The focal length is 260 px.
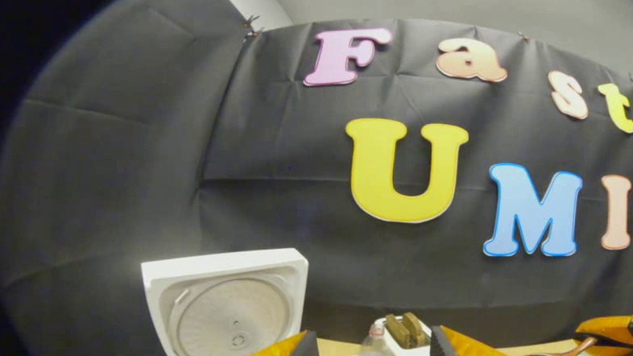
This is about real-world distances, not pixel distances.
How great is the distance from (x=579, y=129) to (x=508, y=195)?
1.469 feet

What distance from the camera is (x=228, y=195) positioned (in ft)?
2.81

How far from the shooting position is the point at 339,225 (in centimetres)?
74.7

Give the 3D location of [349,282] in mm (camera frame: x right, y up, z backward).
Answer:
(93, -358, -716)

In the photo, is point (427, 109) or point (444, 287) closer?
point (444, 287)

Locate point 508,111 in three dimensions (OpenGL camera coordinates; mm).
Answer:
(590, 284, -640)

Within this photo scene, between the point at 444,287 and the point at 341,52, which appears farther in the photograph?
the point at 341,52

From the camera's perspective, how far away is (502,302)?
0.56 meters

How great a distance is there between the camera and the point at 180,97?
2.468ft

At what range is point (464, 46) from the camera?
0.71 meters

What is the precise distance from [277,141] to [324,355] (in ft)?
2.62

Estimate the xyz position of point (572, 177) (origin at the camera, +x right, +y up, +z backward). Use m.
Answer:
(0.812, 0.058, -0.529)

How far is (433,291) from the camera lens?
639 millimetres

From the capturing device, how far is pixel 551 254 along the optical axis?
0.53m

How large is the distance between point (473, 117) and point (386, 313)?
759 millimetres

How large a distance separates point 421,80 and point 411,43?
202mm

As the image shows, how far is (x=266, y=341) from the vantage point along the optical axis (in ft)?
1.18

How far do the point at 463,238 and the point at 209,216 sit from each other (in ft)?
2.76

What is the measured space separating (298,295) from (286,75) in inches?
32.63

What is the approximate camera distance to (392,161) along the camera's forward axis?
72.7 cm
